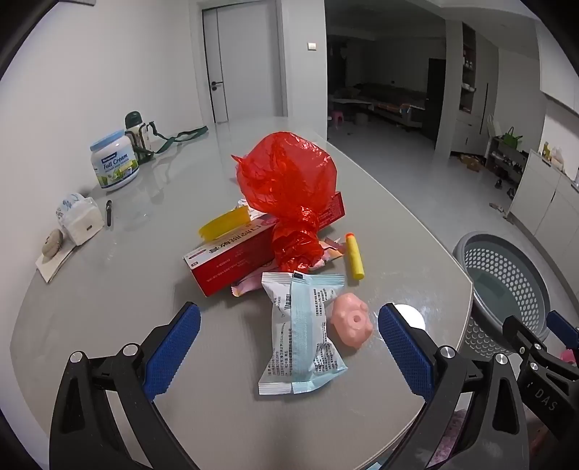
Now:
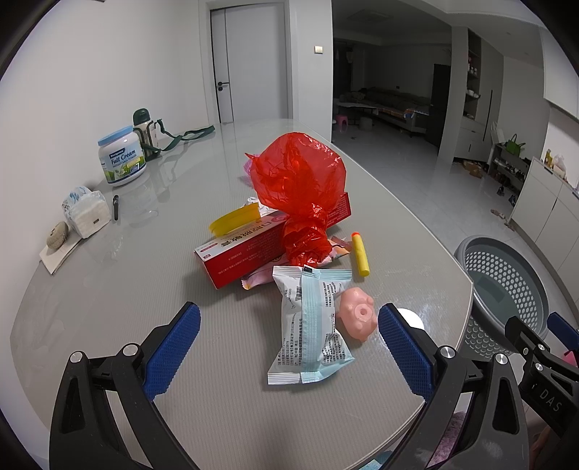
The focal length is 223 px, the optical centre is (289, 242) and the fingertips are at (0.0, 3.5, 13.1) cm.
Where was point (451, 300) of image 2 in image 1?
[450, 301]
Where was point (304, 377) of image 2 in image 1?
[295, 388]
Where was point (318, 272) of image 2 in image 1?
[309, 278]
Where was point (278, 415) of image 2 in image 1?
[272, 425]
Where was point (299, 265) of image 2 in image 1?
[289, 271]
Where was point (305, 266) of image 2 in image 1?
[296, 272]
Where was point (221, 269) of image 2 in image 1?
[210, 277]
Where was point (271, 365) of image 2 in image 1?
[262, 375]
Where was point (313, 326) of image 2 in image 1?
[303, 336]
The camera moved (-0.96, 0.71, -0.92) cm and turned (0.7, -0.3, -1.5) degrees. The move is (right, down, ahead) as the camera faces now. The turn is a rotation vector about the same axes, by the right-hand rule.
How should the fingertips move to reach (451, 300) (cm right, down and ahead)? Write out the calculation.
Same point in image 1: (450, 301)
Lens distortion: too large to triangulate
Depth by eye ~ 21.7 cm
Right of the camera ~ 20.2 cm
Down from the camera ~ 7.2 cm
Offset = (right, down, depth) - fingertips = (20.2, 7.2, 21.7) - (0.0, 3.5, 13.1) = (20.2, 3.7, 8.6) cm
Between the fingers? no
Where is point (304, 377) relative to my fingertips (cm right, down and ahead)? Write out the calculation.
Same point in image 1: (295, 388)
Lens distortion: too large to triangulate
Depth by eye ~ 16.1 cm
Right of the camera ~ 1.2 cm
Down from the camera ~ 11.3 cm
Offset = (right, down, depth) - fingertips = (1.2, 11.3, 16.1) - (0.0, 3.5, 13.1) = (1.2, 7.8, 3.0) cm
Between the fingers? no
